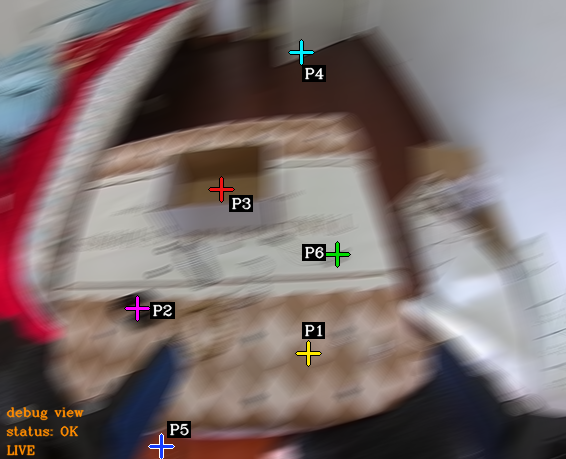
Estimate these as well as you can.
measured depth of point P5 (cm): 61.7
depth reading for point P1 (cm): 36.1
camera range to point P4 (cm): 167.0
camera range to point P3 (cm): 51.5
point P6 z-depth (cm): 43.8
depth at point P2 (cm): 40.1
